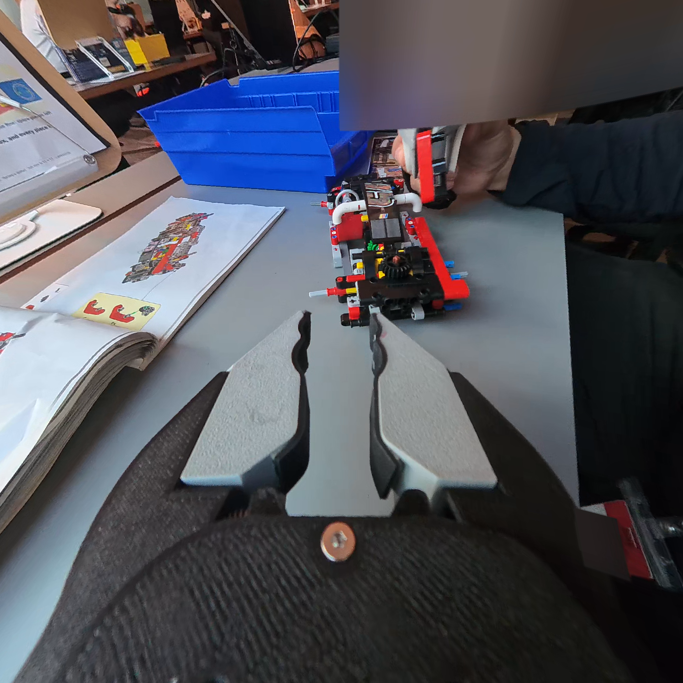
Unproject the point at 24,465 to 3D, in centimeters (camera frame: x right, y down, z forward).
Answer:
(-18.1, 7.1, 16.3)

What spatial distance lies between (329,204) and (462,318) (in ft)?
0.68

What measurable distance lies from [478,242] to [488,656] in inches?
12.62

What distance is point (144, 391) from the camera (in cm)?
21.9

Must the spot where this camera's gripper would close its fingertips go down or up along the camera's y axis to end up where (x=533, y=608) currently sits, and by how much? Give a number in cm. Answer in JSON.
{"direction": "down", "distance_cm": 5.5}

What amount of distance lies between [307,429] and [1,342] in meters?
0.30

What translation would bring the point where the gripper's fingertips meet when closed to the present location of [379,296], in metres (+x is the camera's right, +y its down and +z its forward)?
(0.026, -0.016, 0.042)

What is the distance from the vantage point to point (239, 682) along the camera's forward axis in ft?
0.12

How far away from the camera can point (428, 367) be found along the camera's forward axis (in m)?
0.10

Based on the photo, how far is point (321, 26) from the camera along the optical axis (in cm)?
257.3

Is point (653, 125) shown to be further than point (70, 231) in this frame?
No

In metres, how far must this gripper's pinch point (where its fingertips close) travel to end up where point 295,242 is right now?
0.21

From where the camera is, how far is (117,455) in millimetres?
187

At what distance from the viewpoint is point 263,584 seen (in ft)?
0.15

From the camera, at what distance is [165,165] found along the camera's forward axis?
558 millimetres

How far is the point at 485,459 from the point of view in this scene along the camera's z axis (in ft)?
0.22

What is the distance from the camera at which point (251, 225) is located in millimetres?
365

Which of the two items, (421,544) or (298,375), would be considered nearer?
(421,544)

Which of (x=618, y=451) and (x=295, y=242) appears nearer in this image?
(x=618, y=451)

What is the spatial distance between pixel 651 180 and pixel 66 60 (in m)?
2.24

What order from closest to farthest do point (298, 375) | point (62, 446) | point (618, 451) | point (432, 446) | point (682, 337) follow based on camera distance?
point (432, 446) < point (298, 375) < point (62, 446) < point (618, 451) < point (682, 337)

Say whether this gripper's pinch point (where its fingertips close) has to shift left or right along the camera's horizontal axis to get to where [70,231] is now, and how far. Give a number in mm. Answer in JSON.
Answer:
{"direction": "left", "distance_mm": 386}

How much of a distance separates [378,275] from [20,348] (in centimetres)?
28.0

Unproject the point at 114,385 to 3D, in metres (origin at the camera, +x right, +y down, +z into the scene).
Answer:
(-0.177, 0.034, 0.224)

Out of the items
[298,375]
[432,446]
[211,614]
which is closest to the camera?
[211,614]

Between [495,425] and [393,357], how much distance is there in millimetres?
37

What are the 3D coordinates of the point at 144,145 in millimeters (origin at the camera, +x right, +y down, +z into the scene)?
(-1946, -1935, 2827)
